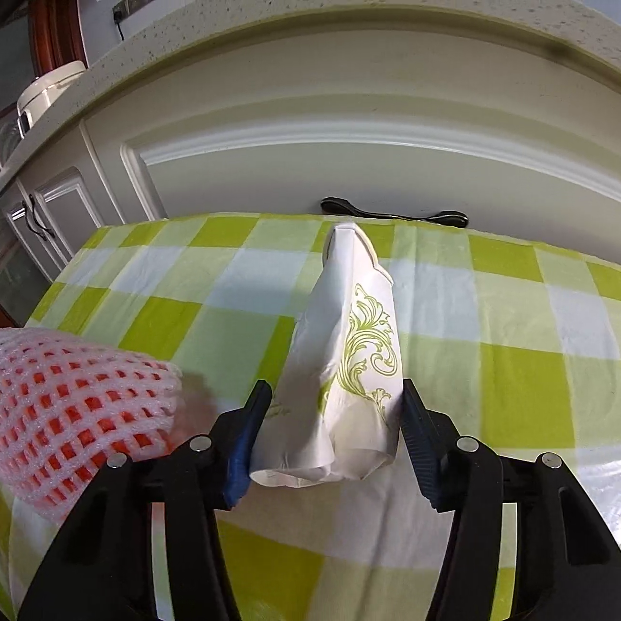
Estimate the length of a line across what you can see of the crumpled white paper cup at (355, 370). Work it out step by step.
True span ≈ 4.4 cm
Endpoints: (289, 347), (402, 387)
Span in pixels = √((402 - 289)² + (387 - 347)²) = 120 px
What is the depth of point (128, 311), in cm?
18.3
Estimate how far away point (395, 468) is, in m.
0.110
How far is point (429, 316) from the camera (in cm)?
15.8
